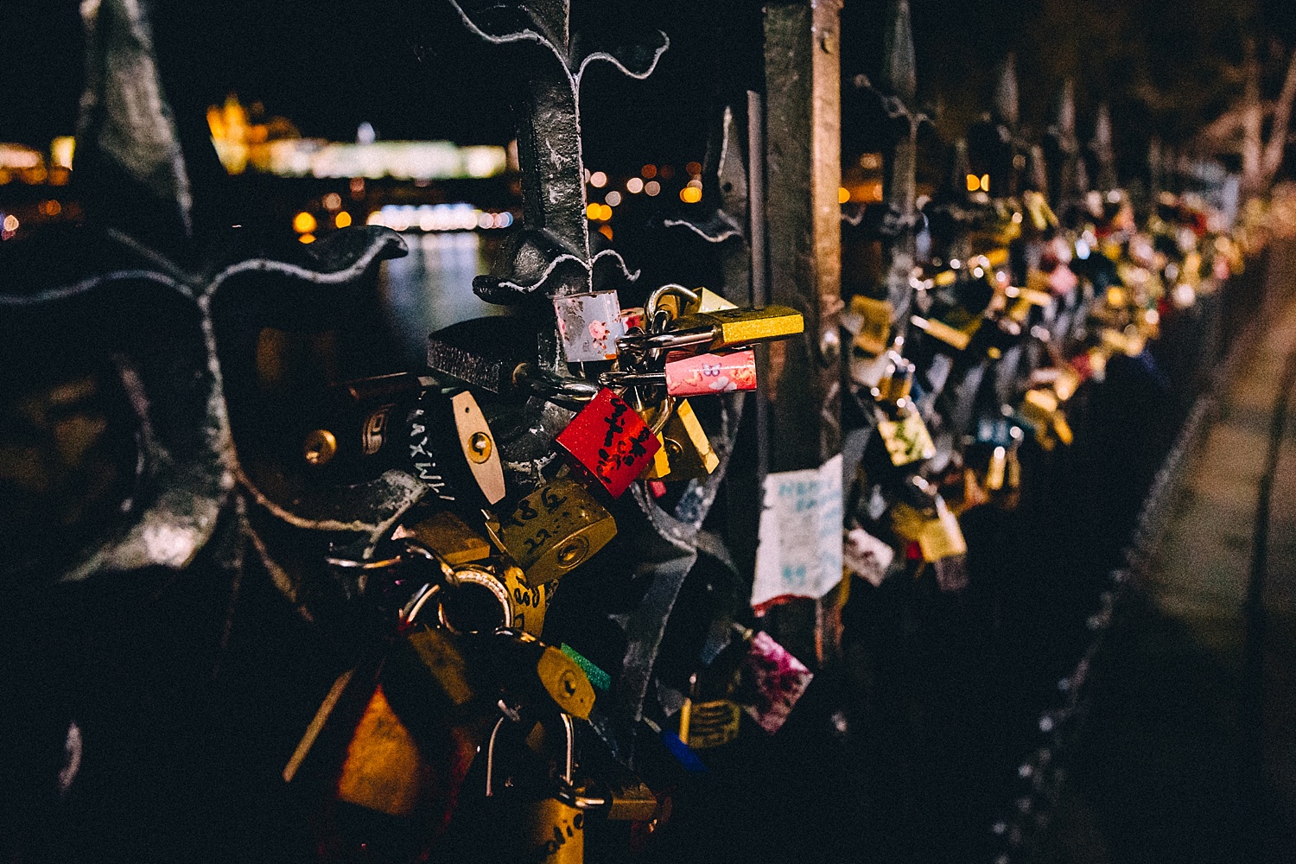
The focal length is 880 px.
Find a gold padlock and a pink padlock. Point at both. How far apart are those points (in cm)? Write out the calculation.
Gold padlock: at (554, 530), depth: about 32.0 cm
Pink padlock: at (710, 373), depth: about 35.2 cm
Gap in the image plane: about 8.4 cm
Depth gap = 35.2 - 32.0 = 3.2 cm
Total distance = sqrt(gap in the image plane^2 + depth gap^2) = sqrt(8.4^2 + 3.2^2) = 9.0 cm
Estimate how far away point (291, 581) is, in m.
0.28
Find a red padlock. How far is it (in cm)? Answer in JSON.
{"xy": [609, 441], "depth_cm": 32.4}
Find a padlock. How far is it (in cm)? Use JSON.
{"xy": [722, 329], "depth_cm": 34.2}
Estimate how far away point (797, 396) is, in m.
0.45
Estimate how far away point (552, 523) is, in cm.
32.1
